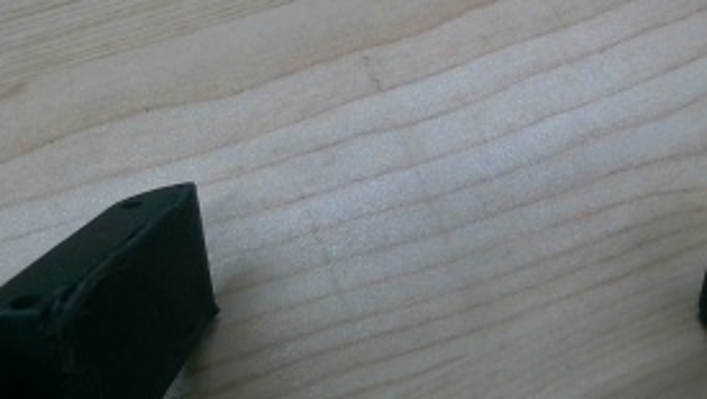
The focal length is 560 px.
### Estimate the true distance between the spot at pixel 334,384 and the spot at pixel 180,11. (in centimetres)
9 centimetres

### Is the spot at pixel 180,11 more in the foreground than the spot at pixel 334,384? True or false?
false

### Please give distance of the spot at pixel 26,154 from the spot at pixel 300,310. (in centimetres)
7 centimetres

### Judge whether the spot at pixel 26,154 lies more than 7 centimetres away from the camera. True or false?
true

